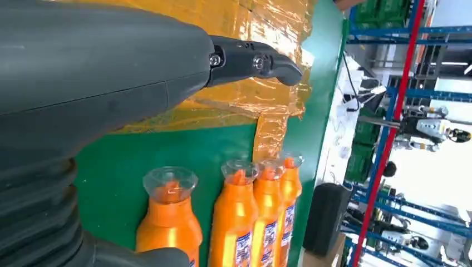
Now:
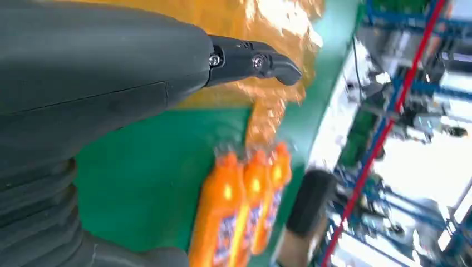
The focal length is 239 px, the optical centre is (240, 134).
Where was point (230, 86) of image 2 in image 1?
[232, 104]
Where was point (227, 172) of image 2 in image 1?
[238, 189]
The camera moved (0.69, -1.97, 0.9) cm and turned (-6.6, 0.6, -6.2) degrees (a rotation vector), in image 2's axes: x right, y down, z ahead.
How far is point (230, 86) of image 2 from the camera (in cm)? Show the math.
In image 1: (232, 104)
Lens distortion: small
Corrected for the turn = (232, 104) rotated by (6.6, -0.6, 6.2) degrees = (234, 75)
Disparity in y = 75 - 86 = -11 px
Pixels from centre = 75 - 134 = -59 px
Depth = (focal length × move down - pixels from centre × move ahead) / disparity = (239 × (-1.97) - (-59) × 0.9) / (-11) = (-470.83 - (-53.1)) / (-11) = -417.73 / (-11) = 38.0 cm
